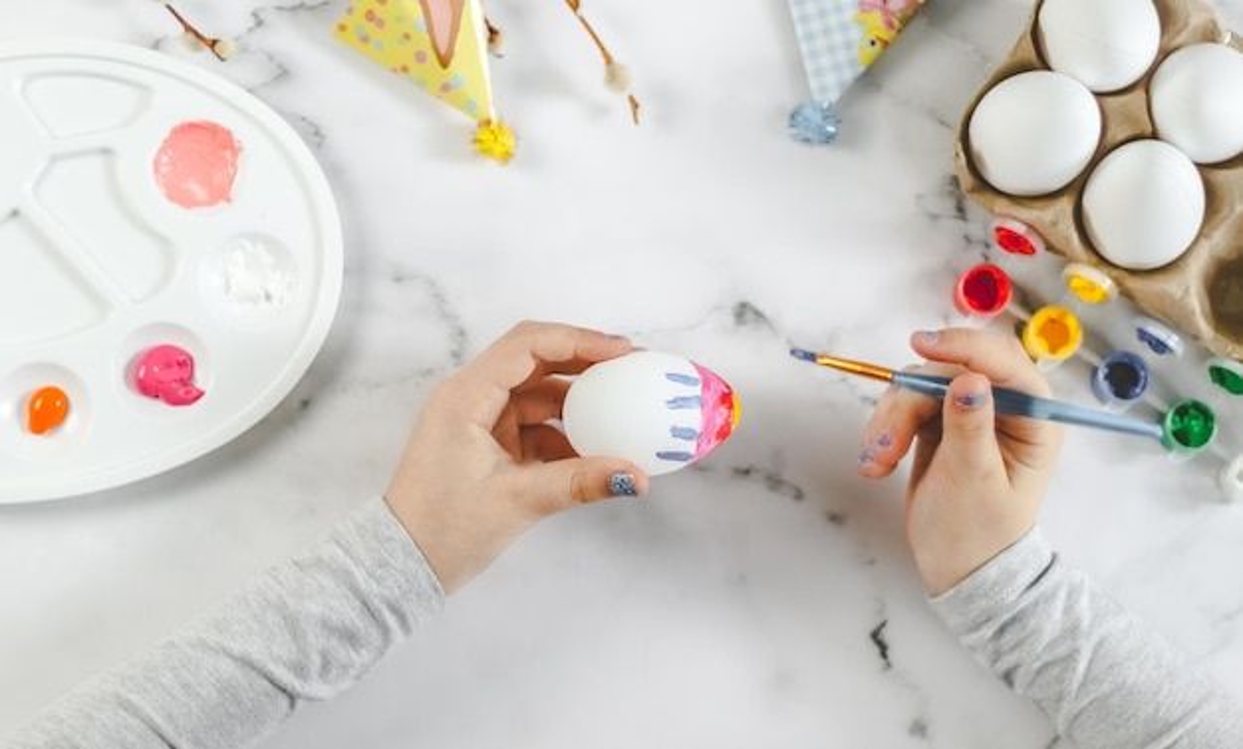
Q1. Before I pick it up, is the white egg at (650, 412) wider than 0.67 inches? True or false?
A1. true

Q2. How wide is the paintbrush from the gripper's point of view? Use a full sentence.
A2. The estimated width of the paintbrush is 0.3 inches.

Q3. Kindly provide the distance between the white egg at (650, 412) and the paintbrush at (1001, 396). Use a full sentence.
A3. The straight-line distance between the white egg at (650, 412) and the paintbrush at (1001, 396) is 4.8 inches.

Q4. Need to know how long the white egg at (650, 412) is before moving on. Use a full sentence.
A4. The length of the white egg at (650, 412) is about 2.2 inches.

Q5. Whats the length of the paintbrush
Use a full sentence.
A5. Lengthwise, the paintbrush comes in at around 5.0 inches.

